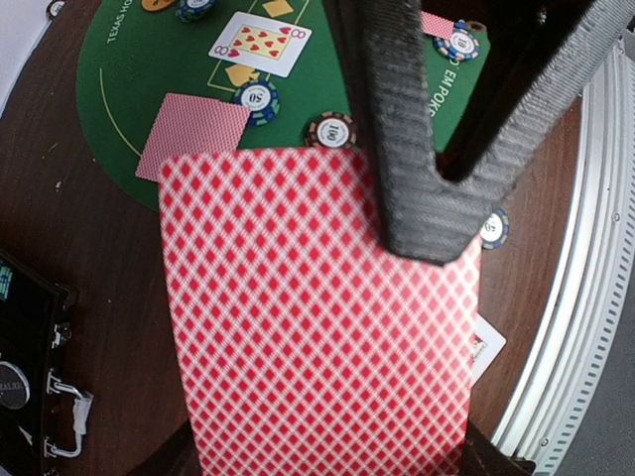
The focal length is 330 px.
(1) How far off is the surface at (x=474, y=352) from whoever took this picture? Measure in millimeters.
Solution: 285
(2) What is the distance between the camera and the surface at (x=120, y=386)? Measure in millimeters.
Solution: 272
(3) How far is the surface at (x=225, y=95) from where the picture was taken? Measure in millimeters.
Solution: 282
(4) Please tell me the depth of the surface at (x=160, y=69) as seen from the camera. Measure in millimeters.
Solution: 281
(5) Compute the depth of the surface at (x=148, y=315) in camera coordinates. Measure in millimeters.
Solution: 276
